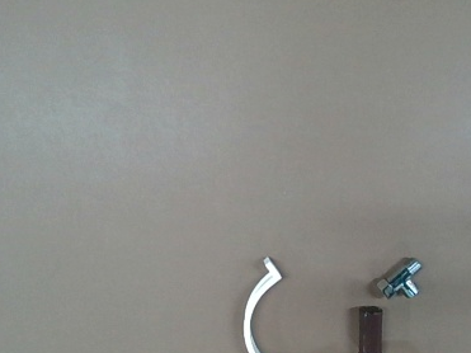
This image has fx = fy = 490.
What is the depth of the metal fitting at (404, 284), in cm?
62.8
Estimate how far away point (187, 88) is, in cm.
58.1
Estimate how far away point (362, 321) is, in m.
0.619
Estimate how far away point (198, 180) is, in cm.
59.8
